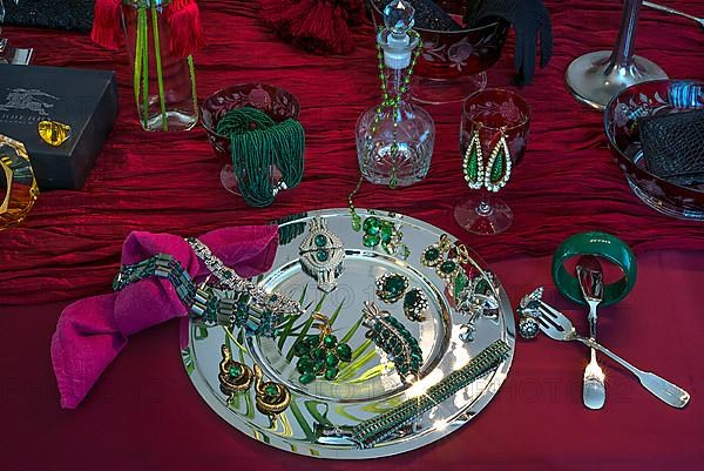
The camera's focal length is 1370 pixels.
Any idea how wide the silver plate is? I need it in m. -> 0.29 metres
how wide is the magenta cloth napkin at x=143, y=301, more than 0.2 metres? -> No
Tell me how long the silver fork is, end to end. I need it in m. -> 0.16 metres
